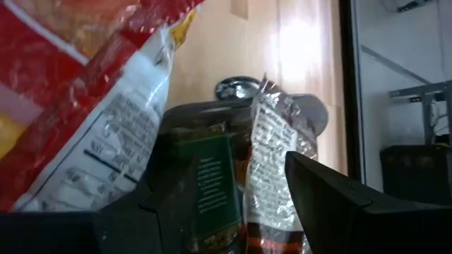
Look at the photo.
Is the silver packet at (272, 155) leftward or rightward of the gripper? Right, judging by the image.
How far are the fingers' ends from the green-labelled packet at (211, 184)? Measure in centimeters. That's about 4.7 centimeters.
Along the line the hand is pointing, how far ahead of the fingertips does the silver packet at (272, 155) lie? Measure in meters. Around 0.016 meters forward.
